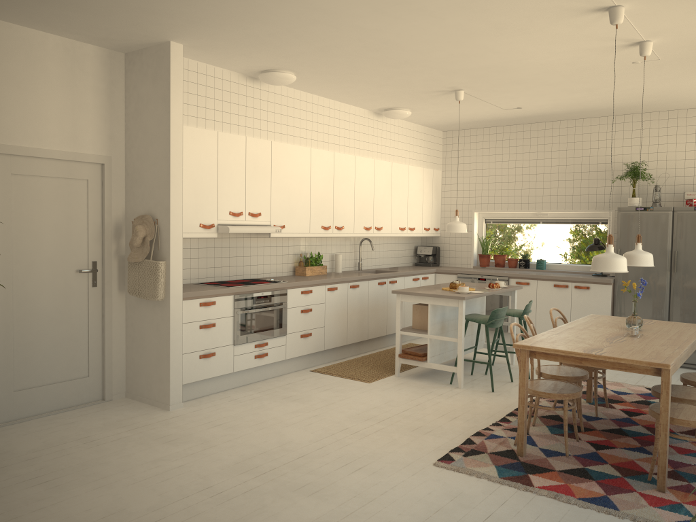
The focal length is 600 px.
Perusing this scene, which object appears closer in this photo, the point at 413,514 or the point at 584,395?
the point at 413,514

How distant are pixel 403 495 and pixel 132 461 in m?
1.71

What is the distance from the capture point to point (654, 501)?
3.30m

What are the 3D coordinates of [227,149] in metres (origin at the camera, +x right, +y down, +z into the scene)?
(-1.10, -0.98, 5.52)

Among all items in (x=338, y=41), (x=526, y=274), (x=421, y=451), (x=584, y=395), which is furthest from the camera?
(x=526, y=274)

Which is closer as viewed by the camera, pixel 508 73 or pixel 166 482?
pixel 166 482

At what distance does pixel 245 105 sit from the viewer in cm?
569

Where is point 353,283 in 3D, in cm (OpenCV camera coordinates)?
(6, 31, 679)

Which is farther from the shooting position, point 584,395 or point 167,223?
point 584,395

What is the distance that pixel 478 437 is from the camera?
13.8 feet

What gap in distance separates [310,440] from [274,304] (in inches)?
72.0

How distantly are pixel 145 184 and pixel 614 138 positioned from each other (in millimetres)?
5573

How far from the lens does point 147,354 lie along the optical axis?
495cm

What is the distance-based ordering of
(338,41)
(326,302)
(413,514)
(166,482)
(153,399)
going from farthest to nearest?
(326,302), (153,399), (338,41), (166,482), (413,514)

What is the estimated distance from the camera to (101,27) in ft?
14.3

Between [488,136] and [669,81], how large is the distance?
9.56ft

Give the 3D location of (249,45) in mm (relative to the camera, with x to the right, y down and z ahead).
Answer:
(-780, -1662, 4756)

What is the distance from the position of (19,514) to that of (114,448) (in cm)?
92

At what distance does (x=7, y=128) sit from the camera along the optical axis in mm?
4312

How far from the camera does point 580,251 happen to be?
7844 millimetres

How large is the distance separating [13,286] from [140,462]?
1712 millimetres

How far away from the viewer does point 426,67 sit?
5.32 m

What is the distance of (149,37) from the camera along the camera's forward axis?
4.57 m
